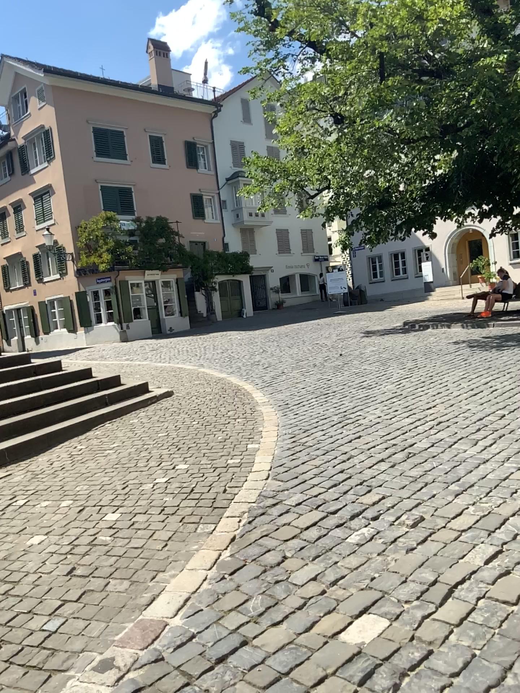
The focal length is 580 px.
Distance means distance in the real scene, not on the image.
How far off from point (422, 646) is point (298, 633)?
48 centimetres

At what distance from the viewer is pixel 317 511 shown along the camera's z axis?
3.46 meters

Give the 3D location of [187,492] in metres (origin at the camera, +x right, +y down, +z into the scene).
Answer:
(-0.52, 1.04, 4.03)

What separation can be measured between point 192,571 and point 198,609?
13.9 inches

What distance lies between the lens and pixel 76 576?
2953mm

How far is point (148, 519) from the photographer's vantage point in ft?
12.0

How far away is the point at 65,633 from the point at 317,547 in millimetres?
1270

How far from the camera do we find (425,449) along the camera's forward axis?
4.18m

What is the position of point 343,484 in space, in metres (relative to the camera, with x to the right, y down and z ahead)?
(0.55, 0.92, 3.81)

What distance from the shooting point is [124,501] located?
405 centimetres

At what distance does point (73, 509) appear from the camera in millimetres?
3965

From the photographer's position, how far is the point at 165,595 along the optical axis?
2.68 m

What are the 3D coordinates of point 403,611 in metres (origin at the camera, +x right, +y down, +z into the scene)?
(0.57, 1.08, 2.32)

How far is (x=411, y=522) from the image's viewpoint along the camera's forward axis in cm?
314

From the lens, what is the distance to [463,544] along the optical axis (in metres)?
2.81
